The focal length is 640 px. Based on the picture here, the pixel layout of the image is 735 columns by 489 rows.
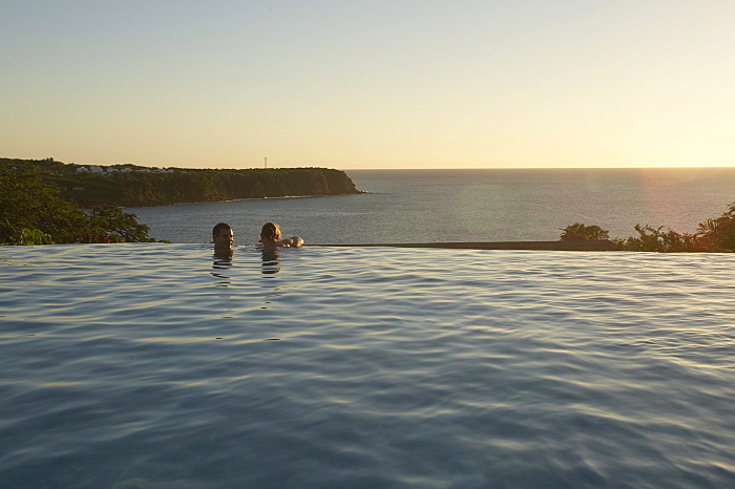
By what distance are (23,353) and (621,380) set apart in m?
6.43

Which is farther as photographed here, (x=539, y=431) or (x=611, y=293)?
(x=611, y=293)

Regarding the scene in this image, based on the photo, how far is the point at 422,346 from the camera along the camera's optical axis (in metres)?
7.62

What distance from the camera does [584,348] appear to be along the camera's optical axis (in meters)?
7.64

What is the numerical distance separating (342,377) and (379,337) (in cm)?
176

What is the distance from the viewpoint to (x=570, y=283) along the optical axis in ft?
41.8

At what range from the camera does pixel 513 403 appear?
18.7 feet

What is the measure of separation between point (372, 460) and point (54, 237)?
86.7ft

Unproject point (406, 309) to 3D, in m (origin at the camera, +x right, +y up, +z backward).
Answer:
(0.60, -1.00, -10.07)

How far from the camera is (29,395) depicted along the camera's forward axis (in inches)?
225

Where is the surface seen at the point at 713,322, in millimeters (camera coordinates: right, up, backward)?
(4673, -1061, -9103)

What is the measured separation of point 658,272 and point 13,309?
41.8 feet

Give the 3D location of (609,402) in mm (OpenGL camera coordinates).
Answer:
(2093, -1374, -5779)

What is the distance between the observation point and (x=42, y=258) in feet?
54.2

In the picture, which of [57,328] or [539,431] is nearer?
[539,431]

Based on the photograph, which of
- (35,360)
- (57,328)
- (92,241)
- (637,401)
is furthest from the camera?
(92,241)

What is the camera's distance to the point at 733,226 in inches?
1085

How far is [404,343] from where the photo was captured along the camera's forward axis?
7.78 meters

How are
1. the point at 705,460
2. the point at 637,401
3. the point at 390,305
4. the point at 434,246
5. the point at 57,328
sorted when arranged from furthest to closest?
the point at 434,246
the point at 390,305
the point at 57,328
the point at 637,401
the point at 705,460

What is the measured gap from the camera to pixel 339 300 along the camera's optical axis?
10.9 meters

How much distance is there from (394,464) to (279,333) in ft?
13.7

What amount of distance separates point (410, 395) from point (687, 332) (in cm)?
454

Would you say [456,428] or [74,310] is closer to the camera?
[456,428]
